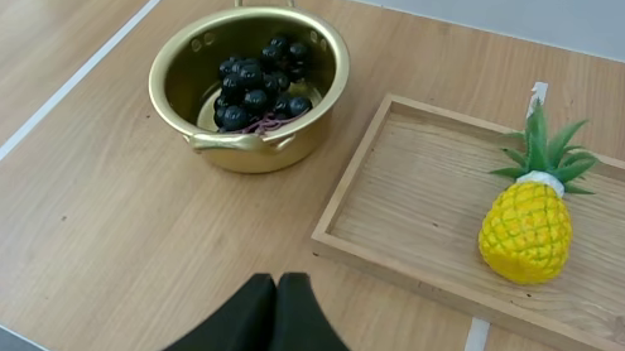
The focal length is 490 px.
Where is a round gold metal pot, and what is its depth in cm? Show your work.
Location: (183, 78)
Opposite edges: (198, 21), (317, 146)
Apparent size = √((317 - 198)² + (146 - 21)²) = 173 px
Real size ≈ 16.1 cm
Distance from the camera = focal length · real size / apparent size = 490 · 16.1 / 173 = 45.6 cm
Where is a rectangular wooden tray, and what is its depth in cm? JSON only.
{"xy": [416, 192], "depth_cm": 39.8}
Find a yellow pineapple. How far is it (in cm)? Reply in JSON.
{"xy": [525, 234], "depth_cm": 31.0}
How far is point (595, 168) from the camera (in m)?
0.397
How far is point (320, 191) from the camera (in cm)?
41.3
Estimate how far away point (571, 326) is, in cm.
32.9
